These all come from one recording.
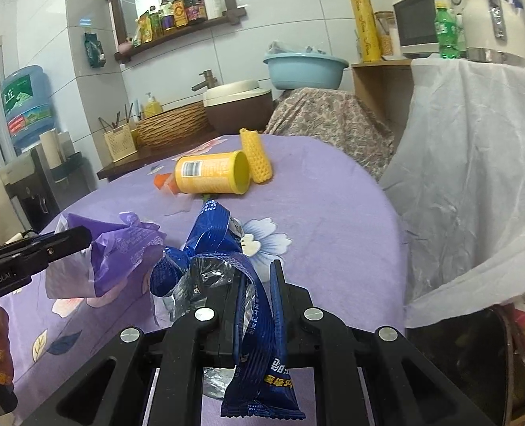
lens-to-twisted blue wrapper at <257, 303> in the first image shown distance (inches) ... 3.9
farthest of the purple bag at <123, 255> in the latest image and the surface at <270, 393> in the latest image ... purple bag at <123, 255> in the latest image
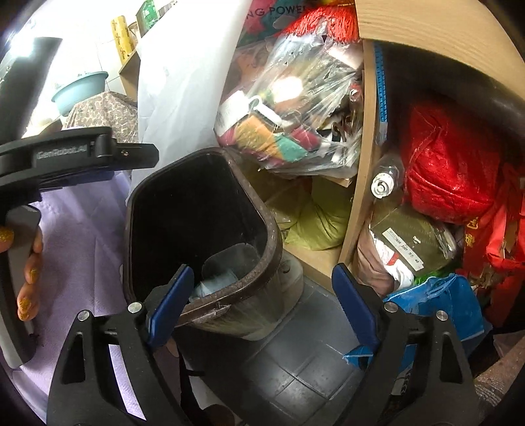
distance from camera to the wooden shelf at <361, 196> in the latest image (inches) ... 12.4
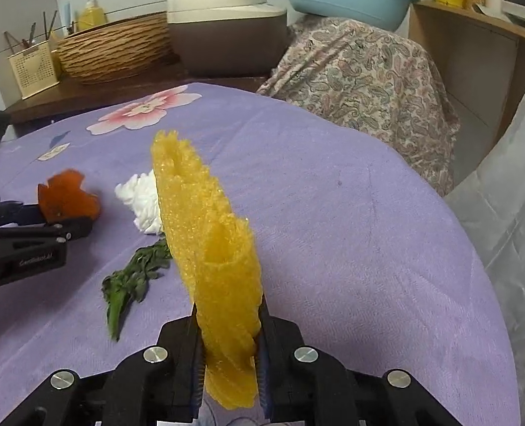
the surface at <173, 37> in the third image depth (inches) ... 21.0
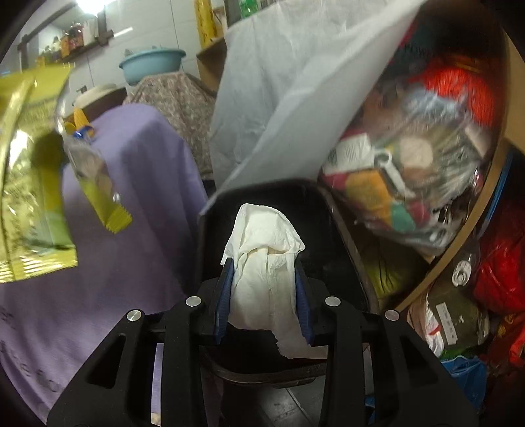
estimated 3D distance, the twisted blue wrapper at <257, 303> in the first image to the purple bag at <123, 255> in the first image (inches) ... 5.8
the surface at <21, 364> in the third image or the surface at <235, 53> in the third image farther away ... surface at <235, 53> in the third image
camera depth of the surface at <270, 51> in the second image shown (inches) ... 9.7
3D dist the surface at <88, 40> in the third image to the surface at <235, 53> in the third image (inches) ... 13.6
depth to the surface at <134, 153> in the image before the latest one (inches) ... 11.6
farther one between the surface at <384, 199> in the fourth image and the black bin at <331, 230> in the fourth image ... black bin at <331, 230> in the fourth image
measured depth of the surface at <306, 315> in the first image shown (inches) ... 3.1
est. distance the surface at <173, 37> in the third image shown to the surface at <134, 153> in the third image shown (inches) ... 15.1
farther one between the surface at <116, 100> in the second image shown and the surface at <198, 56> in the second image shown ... surface at <116, 100> in the second image shown
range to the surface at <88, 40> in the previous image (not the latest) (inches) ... 20.8
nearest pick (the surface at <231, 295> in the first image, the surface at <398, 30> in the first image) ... surface at <231, 295> in the first image
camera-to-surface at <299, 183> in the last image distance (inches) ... 13.3
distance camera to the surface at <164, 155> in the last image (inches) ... 10.4
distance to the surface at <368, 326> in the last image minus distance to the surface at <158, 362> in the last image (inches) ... -0.9
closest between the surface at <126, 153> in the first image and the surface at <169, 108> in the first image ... surface at <126, 153> in the first image
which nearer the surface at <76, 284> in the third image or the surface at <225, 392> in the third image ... surface at <225, 392> in the third image
